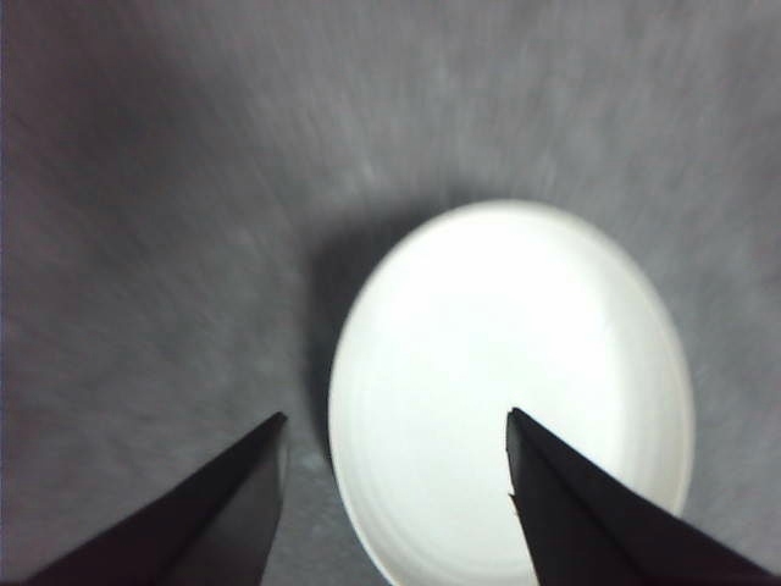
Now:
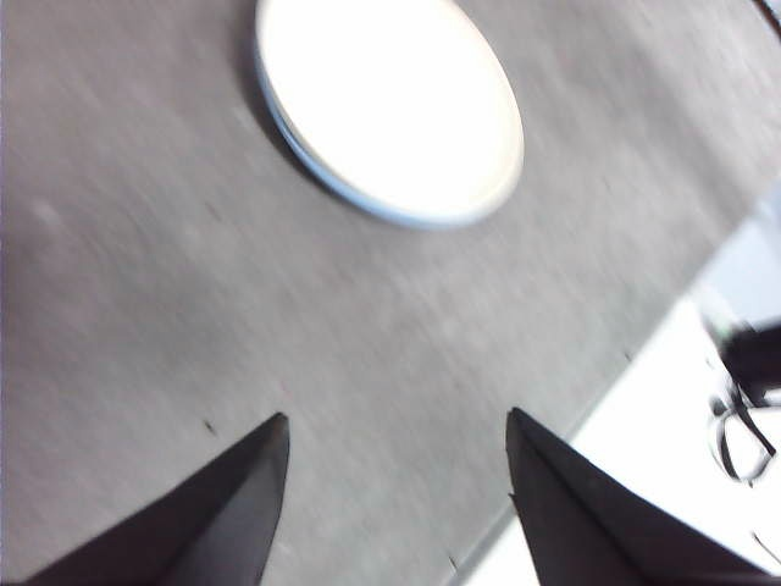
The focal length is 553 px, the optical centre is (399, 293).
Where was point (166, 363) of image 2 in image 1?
out of view
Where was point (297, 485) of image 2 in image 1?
out of view
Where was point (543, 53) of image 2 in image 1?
[738, 259]
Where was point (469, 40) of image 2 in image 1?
[630, 289]
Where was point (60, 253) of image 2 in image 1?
out of view
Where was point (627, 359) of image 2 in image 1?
out of view
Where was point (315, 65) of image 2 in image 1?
[410, 368]
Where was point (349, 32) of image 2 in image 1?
[462, 300]
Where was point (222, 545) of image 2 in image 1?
on the gripper
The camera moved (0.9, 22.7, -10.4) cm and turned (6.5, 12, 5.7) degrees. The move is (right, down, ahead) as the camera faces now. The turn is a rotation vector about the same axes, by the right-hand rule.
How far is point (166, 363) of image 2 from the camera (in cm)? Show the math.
Same point in image 1: out of view, so can't triangulate
Depth ~ 28.1 cm
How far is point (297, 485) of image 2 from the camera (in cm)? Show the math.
Same point in image 1: out of view, so can't triangulate
Depth ~ 29.4 cm
